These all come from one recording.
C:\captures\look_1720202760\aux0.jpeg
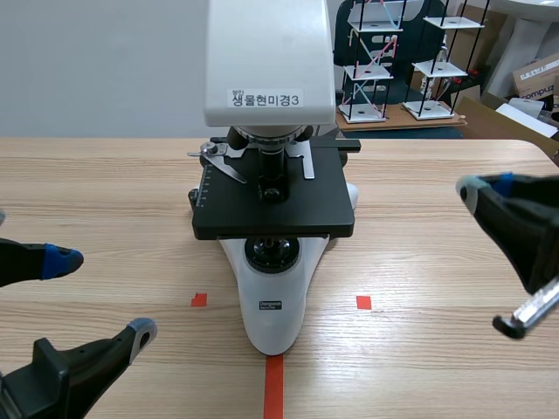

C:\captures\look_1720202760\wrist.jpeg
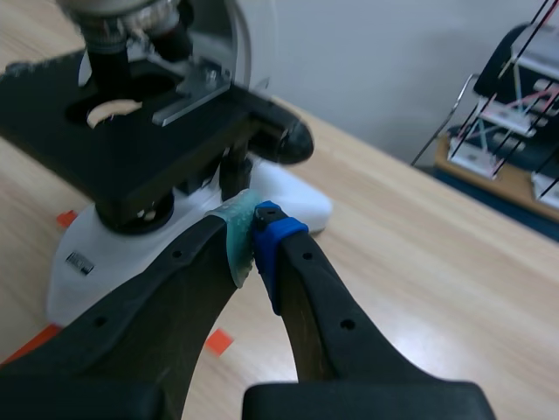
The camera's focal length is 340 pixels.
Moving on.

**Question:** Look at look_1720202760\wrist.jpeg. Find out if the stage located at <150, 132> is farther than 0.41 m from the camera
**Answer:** No.

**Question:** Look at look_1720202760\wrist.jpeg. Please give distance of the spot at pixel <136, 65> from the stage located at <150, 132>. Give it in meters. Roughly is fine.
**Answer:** The segment joining the spot at pixel <136, 65> and the stage located at <150, 132> has a length of 0.08 m.

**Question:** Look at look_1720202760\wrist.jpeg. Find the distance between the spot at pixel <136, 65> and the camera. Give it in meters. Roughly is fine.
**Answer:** From where the picture was taken, the spot at pixel <136, 65> is about 0.25 m away.

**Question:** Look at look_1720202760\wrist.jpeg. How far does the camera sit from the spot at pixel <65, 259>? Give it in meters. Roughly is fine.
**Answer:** Measured from the camera, the spot at pixel <65, 259> is 0.28 m away.

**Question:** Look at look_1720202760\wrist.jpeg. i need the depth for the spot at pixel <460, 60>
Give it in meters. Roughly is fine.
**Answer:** Seen from the camera, the spot at pixel <460, 60> lies at a depth of 1.23 m.

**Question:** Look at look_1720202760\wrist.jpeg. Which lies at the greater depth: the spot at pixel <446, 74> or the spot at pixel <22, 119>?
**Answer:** Comparing the spot at pixel <22, 119> and the spot at pixel <446, 74>, the more distant object is the spot at pixel <446, 74>.

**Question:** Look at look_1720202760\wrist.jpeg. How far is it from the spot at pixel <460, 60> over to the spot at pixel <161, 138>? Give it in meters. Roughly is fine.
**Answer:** Measured point to point, the spot at pixel <460, 60> and the spot at pixel <161, 138> are 1.34 m apart.

